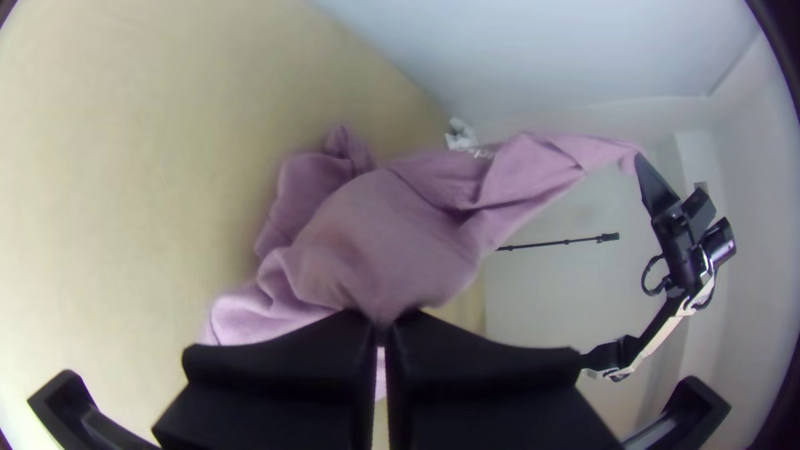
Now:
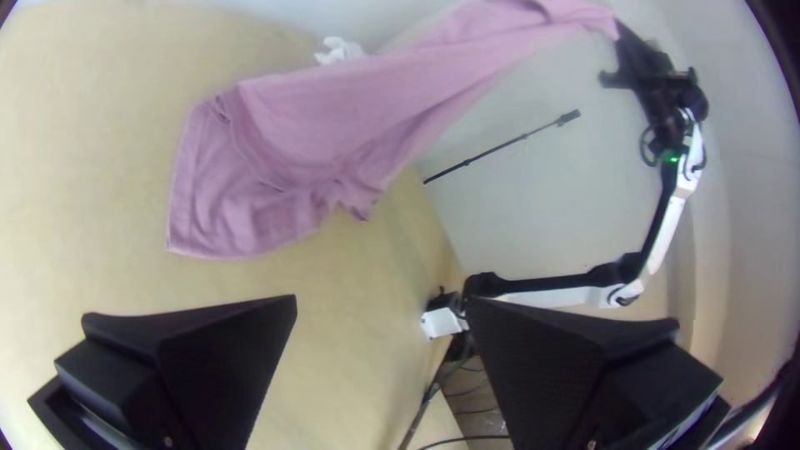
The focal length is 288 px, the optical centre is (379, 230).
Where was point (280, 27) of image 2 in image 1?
[428, 101]
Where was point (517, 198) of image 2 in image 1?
[541, 291]
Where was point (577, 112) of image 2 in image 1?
[617, 235]
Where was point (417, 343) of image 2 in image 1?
hidden
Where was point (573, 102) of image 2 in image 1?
[617, 222]
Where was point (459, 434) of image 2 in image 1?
out of view
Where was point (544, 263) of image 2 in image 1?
hidden
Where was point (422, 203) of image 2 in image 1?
[478, 283]
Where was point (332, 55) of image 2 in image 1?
[460, 143]
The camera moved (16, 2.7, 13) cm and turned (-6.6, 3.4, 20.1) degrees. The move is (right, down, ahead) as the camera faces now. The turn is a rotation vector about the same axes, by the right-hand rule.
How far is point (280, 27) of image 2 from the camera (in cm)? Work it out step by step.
In image 1: (428, 101)
Lens distortion: too large to triangulate
Depth ≈ 45.6 cm
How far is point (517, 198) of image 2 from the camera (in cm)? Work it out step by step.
In image 1: (541, 291)
Lens distortion: too large to triangulate
Depth ≈ 145.6 cm
